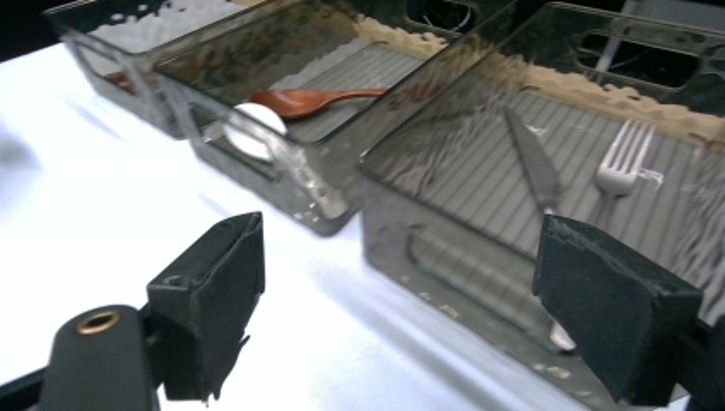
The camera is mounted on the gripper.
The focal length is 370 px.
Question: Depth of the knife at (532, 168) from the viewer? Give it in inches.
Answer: 10.8 inches

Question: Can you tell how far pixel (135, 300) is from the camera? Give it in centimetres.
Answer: 21.6 centimetres

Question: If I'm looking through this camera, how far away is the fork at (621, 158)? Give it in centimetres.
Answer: 28.2 centimetres

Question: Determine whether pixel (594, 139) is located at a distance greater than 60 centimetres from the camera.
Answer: No

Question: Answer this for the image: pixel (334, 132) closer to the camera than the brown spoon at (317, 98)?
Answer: Yes

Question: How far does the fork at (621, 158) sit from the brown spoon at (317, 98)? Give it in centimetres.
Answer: 24.9 centimetres

